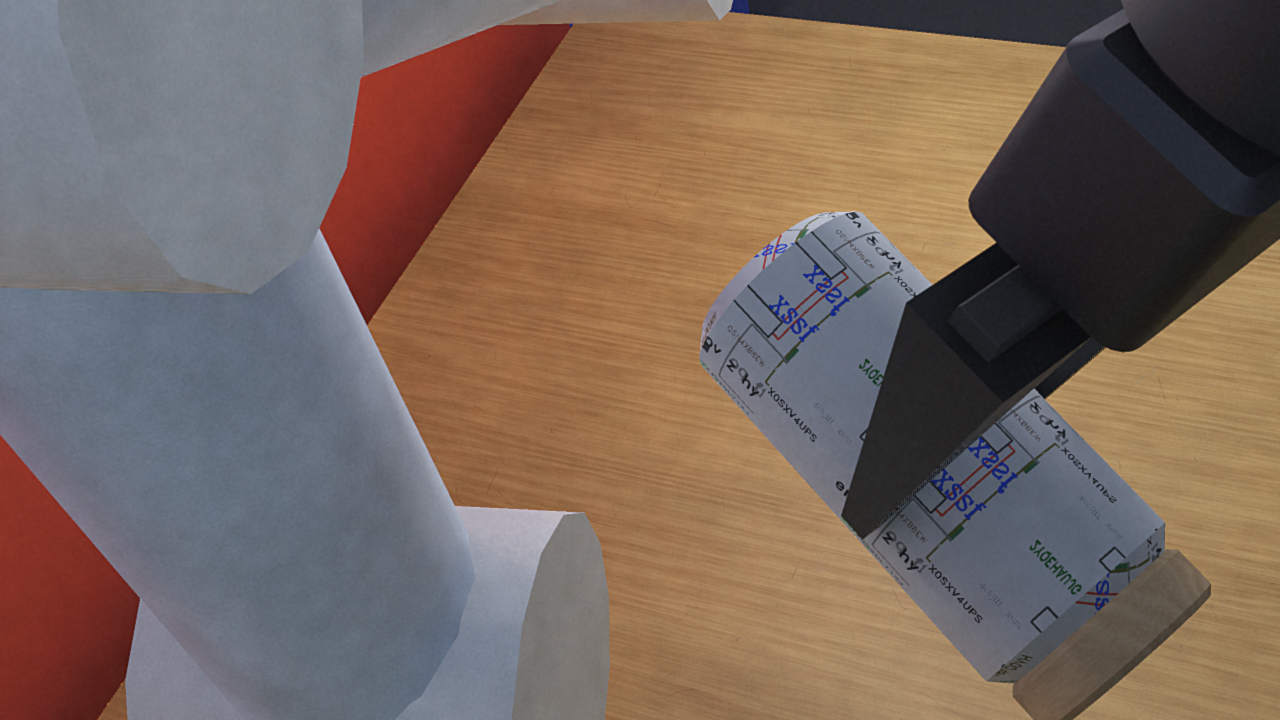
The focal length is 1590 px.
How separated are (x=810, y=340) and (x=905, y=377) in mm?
77

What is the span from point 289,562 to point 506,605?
0.282ft

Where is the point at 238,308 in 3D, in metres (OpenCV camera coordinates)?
(-0.080, -0.010, 0.314)

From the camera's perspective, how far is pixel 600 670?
51.9 centimetres

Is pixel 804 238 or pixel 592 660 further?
pixel 592 660

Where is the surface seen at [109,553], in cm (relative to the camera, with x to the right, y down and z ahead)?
(-12.3, 4.5, 36.7)

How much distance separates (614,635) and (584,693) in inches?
7.58

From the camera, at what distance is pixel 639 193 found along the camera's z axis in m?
0.894

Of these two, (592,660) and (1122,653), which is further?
(592,660)

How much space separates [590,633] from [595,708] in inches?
1.08

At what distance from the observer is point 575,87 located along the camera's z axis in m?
0.973

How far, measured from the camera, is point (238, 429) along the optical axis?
33.0cm

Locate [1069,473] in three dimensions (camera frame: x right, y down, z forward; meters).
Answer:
(0.105, 0.028, 0.388)

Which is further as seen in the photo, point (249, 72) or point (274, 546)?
point (274, 546)

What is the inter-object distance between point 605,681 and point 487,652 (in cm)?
10.1

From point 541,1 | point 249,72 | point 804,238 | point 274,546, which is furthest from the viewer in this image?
point 541,1

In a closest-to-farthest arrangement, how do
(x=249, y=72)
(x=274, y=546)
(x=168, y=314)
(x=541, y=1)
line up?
(x=249, y=72) < (x=168, y=314) < (x=274, y=546) < (x=541, y=1)

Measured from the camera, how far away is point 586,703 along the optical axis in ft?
1.648

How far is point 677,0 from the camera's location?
0.569 metres

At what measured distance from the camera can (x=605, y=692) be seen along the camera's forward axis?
52.6 centimetres

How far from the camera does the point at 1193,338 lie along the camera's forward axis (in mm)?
759

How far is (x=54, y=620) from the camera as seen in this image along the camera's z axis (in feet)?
2.316

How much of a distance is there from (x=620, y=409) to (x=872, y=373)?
0.393 meters
